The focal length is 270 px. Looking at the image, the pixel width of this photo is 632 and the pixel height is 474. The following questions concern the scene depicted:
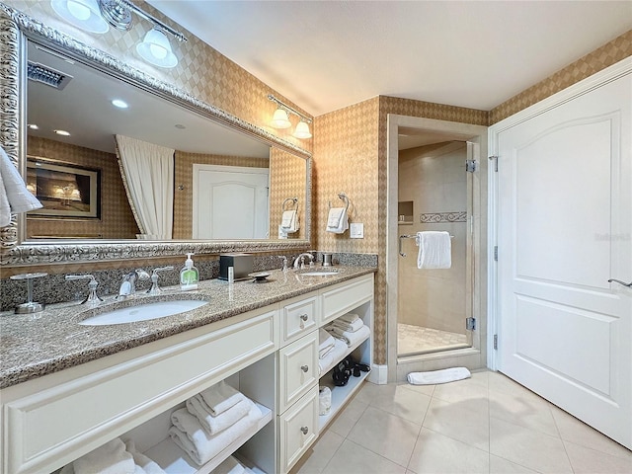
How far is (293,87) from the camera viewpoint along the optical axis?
1.97 metres

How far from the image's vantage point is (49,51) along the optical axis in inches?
38.6

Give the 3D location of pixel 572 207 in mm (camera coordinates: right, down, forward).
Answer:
(1592, -181, 1685)

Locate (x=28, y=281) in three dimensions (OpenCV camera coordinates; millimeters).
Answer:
(-939, 147, 885)

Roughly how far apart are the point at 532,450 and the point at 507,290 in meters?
1.08

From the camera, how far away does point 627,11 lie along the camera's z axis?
131cm

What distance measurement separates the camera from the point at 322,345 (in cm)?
157

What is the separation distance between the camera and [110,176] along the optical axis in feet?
3.85

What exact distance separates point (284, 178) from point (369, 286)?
105 centimetres

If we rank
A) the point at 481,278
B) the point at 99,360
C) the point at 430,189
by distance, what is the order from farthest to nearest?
the point at 430,189
the point at 481,278
the point at 99,360

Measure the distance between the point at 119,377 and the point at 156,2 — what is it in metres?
1.59

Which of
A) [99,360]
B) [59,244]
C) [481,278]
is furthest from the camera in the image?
[481,278]

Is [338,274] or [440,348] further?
[440,348]

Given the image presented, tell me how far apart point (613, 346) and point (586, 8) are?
1732 millimetres

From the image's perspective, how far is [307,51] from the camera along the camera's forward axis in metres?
1.59

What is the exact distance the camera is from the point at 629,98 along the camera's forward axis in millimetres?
1426

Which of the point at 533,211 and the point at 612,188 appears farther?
the point at 533,211

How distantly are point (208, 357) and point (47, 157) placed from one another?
0.95 m

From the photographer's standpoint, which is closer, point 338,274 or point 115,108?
point 115,108

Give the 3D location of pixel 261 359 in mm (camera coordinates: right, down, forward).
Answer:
(-237, 531, 1171)

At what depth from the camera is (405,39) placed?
1.49 m

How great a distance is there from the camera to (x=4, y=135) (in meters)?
0.88

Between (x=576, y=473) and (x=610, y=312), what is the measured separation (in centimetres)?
84
